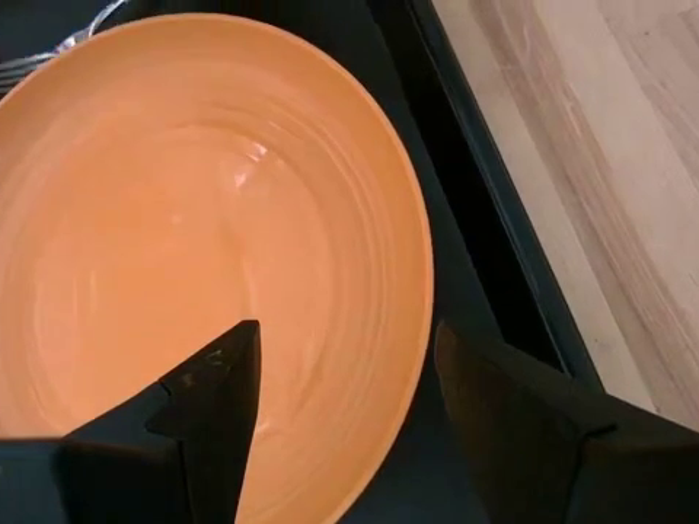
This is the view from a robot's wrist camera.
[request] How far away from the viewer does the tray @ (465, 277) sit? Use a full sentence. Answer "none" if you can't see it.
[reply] The tray @ (465, 277) sits 19.6 cm from the camera.
